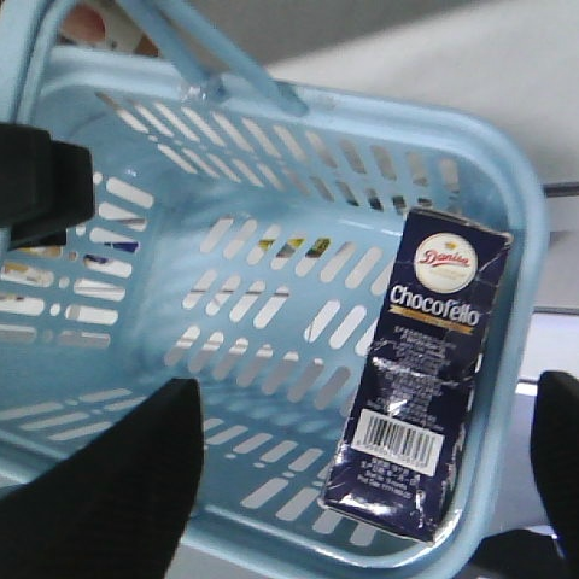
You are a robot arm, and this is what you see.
Prompt: hmm, the basket handle... left of my hand or right?
a. right
b. left
Response: b. left

Prompt: so is the light blue basket left of the tool tip or what
a. Yes
b. No
Response: a. Yes

Prompt: If the end effector travels 10 in straight along where it's pointed, does it stop short of the basket handle?
a. Yes
b. No
Response: b. No

